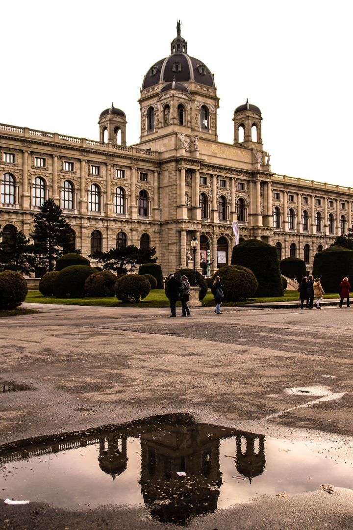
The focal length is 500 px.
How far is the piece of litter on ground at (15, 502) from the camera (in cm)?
336.5
